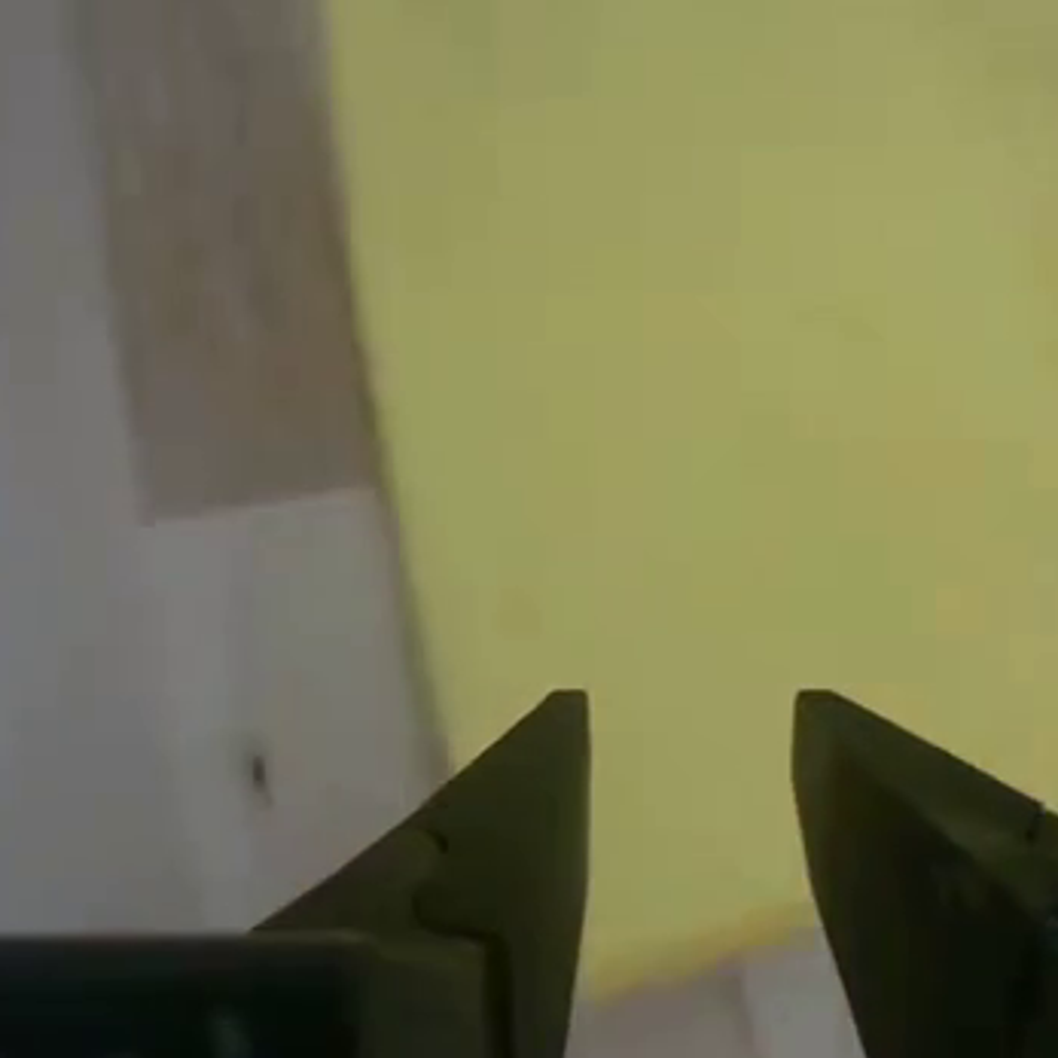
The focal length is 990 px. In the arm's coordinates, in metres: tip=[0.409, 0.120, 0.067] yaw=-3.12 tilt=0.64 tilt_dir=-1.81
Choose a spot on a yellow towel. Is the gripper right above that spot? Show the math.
Yellow towel: at (839, 367)
Where the gripper would land: (573, 758)
Error right in the picture ≈ 0.060 m
Error up in the picture ≈ 0.086 m
Picture right, in the arm's axes = (cos(yaw), sin(yaw)) = (cos(-3.12), sin(-3.12)) = (-1.000, -0.022)
Picture up, in the arm's axes = (-sin(yaw), cos(yaw)) = (0.022, -1.000)
Move = error right * picture right + error up * picture up = 0.060 * (-1.000, -0.022) + 0.086 * (0.022, -1.000) = (-0.058, -0.087) m
New position = tip + move = (0.409, 0.120) + (-0.058, -0.087) = (0.351, 0.033) m
Distance to move = sqrt((-0.058)^2 + (-0.087)^2) = 0.105 m
Lined up (within 0.02 m)? 0.105 >= 0.02, so no
